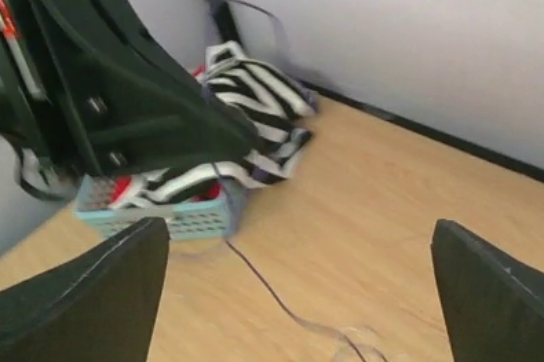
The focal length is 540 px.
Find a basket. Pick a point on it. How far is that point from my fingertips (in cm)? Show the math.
Where the fingertips would meet: pixel (295, 232), depth ≈ 14.9 cm
Basket: pixel (204, 219), depth ≈ 69.7 cm
Ahead = object depth - fingertip depth = 69.7 - 14.9 = 54.8 cm
Right of the fingertips ≈ -13.8 cm
Down from the fingertips ≈ 5.0 cm
Straight-line distance = √(ahead² + right² + down²) = √(54.8² + (-13.8)² + 5.0²) = 56.7 cm
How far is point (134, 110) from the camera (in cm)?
26.4
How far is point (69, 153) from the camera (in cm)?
27.0
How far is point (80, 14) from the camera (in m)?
0.251
